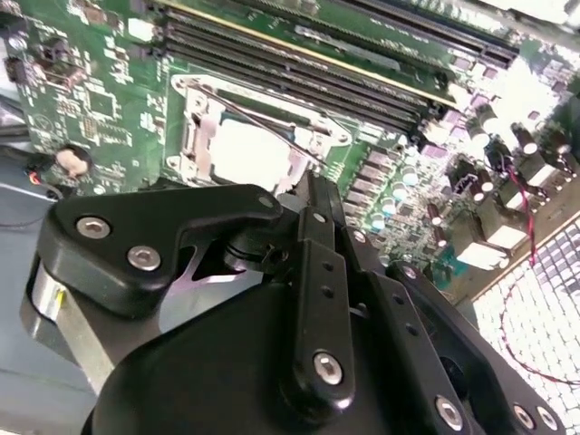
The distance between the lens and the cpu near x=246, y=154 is 21.1 centimeters.
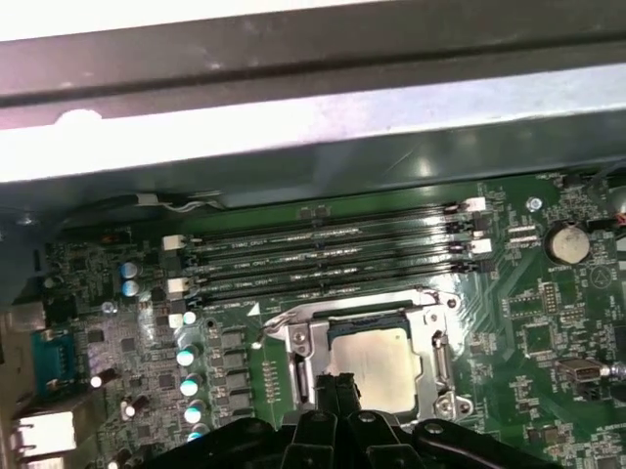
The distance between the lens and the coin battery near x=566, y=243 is 20.2 centimeters.
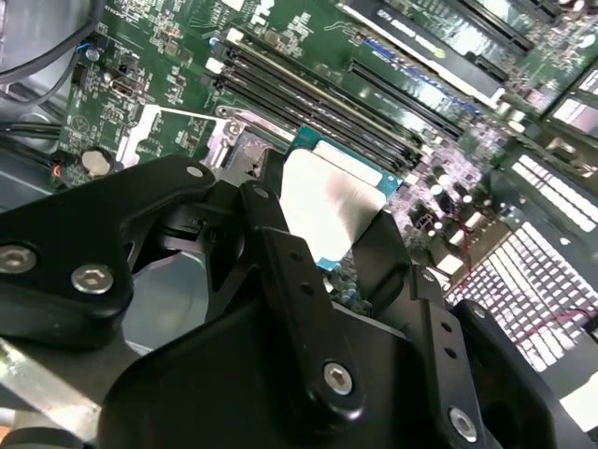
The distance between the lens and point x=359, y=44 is 22.8 centimeters.
